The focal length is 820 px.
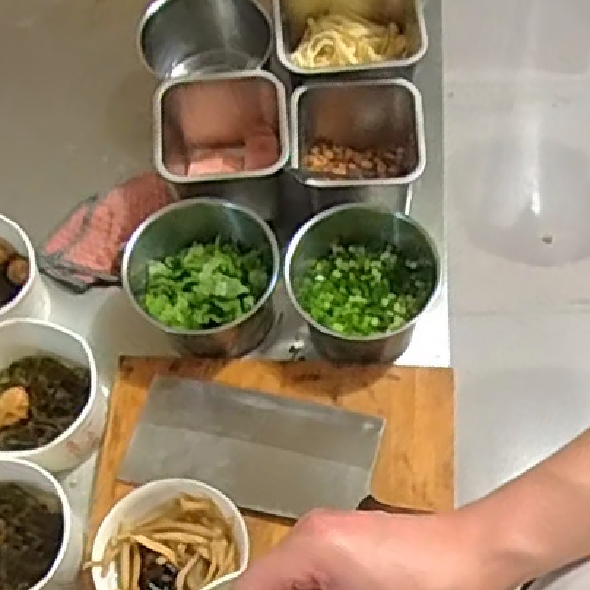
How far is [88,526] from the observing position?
691 mm

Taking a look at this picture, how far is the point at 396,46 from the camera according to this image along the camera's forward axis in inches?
34.54

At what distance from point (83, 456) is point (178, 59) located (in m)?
0.43

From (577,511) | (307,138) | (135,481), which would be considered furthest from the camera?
(307,138)

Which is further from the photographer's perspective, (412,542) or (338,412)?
(338,412)

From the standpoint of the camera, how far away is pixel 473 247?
5.814 ft

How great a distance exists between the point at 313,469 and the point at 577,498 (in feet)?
1.05

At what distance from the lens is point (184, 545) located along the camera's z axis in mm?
636

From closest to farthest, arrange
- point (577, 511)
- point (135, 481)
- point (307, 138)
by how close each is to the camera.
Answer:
point (577, 511)
point (135, 481)
point (307, 138)

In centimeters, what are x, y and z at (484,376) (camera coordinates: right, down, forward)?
(38.1, 16.3, 162.2)

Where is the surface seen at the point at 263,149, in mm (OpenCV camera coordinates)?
(-28, -138, 837)

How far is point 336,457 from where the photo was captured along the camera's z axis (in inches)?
26.55

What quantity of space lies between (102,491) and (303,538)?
358mm

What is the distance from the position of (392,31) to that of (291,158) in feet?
0.76

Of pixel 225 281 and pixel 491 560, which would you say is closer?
pixel 491 560

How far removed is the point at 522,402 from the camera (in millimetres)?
1605

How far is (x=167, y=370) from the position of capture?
0.74 metres

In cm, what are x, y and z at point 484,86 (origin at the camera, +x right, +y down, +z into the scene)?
(46.4, -49.9, 205.5)

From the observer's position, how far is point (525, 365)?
164.6 centimetres

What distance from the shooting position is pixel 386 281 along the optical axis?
76.9 cm

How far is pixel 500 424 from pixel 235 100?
0.97 meters

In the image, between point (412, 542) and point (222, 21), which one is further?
point (222, 21)

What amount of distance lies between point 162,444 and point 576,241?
1.38 metres
